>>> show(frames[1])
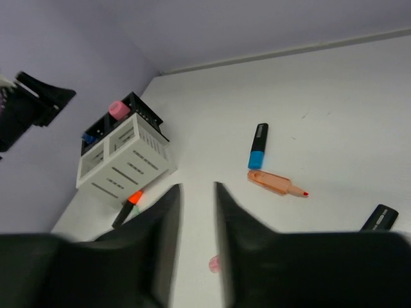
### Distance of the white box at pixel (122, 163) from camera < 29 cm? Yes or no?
No.

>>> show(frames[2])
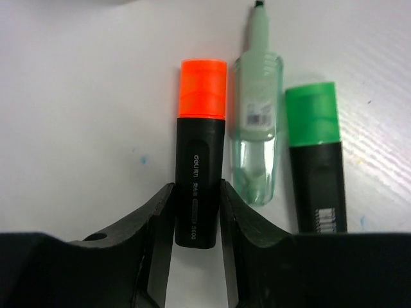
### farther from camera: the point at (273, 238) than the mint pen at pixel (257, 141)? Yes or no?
No.

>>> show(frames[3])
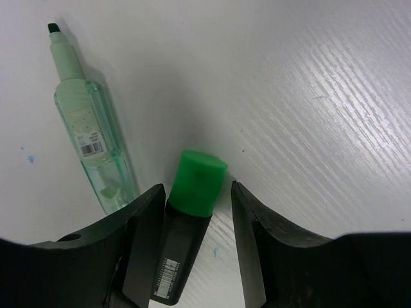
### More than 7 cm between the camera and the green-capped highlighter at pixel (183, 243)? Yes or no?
Yes.

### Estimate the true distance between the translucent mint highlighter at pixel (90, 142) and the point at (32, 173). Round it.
~6 cm.

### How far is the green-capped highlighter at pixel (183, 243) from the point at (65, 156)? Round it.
~9 cm.

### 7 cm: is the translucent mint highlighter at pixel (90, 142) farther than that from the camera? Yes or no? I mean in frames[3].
Yes.

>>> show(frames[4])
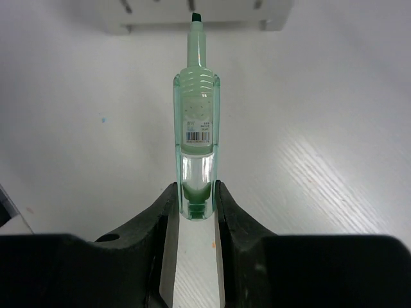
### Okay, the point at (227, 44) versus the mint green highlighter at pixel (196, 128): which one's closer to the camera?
The mint green highlighter at pixel (196, 128).

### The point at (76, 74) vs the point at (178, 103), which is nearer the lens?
The point at (178, 103).

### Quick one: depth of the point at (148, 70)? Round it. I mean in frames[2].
~16 cm.

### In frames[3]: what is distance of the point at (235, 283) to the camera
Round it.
~17 cm.

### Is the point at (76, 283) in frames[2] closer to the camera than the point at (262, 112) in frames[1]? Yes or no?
Yes.

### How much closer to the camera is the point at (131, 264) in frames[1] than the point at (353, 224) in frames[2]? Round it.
9 cm.

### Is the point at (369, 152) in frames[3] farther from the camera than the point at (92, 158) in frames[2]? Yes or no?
No.

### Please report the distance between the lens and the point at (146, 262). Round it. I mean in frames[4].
~7 cm.

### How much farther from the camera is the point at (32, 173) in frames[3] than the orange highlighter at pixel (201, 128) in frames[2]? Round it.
3 cm.

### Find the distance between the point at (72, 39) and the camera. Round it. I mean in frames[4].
~29 cm.

